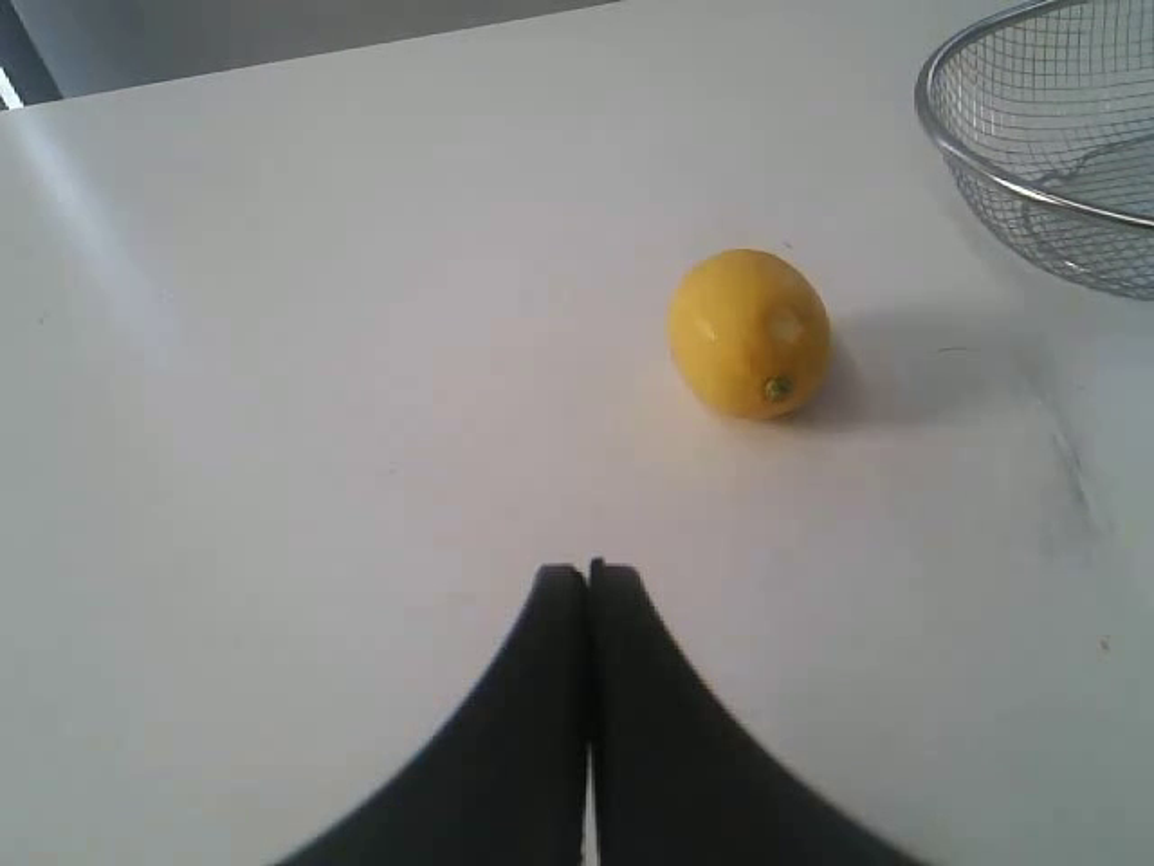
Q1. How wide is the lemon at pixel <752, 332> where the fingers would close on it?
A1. 0.054 meters.

